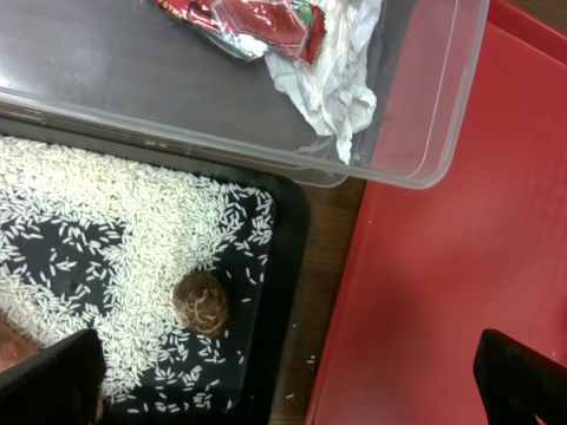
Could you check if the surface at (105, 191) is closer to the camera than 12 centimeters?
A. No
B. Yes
A
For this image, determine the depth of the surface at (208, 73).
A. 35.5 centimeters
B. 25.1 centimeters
B
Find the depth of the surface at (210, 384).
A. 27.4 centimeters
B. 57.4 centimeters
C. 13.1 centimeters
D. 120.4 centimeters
A
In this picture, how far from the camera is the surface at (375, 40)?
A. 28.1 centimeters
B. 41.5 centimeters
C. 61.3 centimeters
A
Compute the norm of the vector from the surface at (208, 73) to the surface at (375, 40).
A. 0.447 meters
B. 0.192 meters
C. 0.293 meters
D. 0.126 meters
D
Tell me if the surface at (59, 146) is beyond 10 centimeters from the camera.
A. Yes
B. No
A
